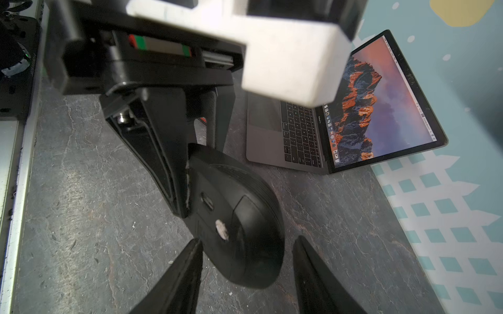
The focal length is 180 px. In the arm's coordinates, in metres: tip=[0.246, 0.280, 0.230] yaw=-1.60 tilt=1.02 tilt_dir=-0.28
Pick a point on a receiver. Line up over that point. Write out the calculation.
Receiver: at (207, 203)
Going straight down, the gripper lands at: (248, 252)
Gap right in the picture ≈ -0.026 m
Gap up in the picture ≈ 0.022 m
Picture right, in the arm's axes = (cos(yaw), sin(yaw)) = (cos(-1.60), sin(-1.60)) = (-0.029, -1.000)
Picture up, in the arm's axes = (-sin(yaw), cos(yaw)) = (1.000, -0.029)
Move = gap right × picture right + gap up × picture up = -0.026 × (-0.029, -1.000) + 0.022 × (1.000, -0.029) = (0.023, 0.025) m
Goal = tip + move = (0.246, 0.280) + (0.023, 0.025) = (0.269, 0.305) m
Distance to move = √(0.023² + 0.025²) = 0.034 m
Lined up to begin with (within 0.02 m)? 0.034 ≥ 0.02, so no
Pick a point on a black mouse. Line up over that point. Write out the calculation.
Black mouse: at (245, 217)
Going straight down, the gripper lands at: (248, 252)
Gap right in the picture ≈ -0.011 m
Gap up in the picture ≈ 0.013 m
Picture right, in the arm's axes = (cos(yaw), sin(yaw)) = (cos(-1.60), sin(-1.60)) = (-0.029, -1.000)
Picture up, in the arm's axes = (-sin(yaw), cos(yaw)) = (1.000, -0.029)
Move = gap right × picture right + gap up × picture up = -0.011 × (-0.029, -1.000) + 0.013 × (1.000, -0.029) = (0.013, 0.011) m
Goal = tip + move = (0.246, 0.280) + (0.013, 0.011) = (0.259, 0.291) m
Distance to move = √(0.013² + 0.011²) = 0.017 m
Lined up to begin with (within 0.02 m)? 0.017 < 0.02, so yes
